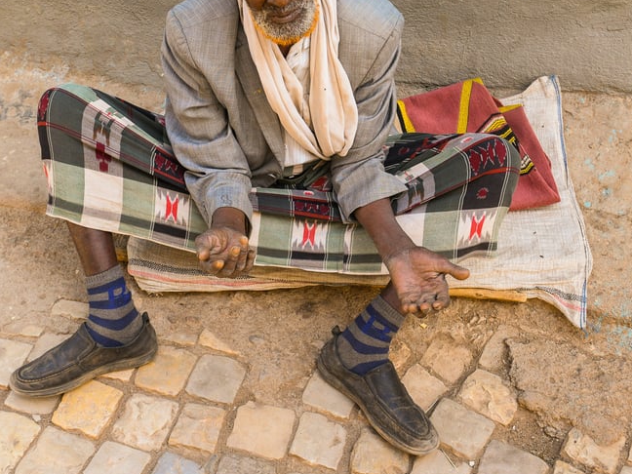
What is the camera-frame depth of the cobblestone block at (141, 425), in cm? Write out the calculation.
Edges: (153, 396), (134, 446)
True size parallel to the image plane ≈ 16.2 cm
Size in the image = √((153 - 134)² + (446 - 396)²) = 53 px
Focal length ≈ 770 px
Distance = focal length · true size / size in the image = 770 · 16.2 / 53 = 235.4 cm
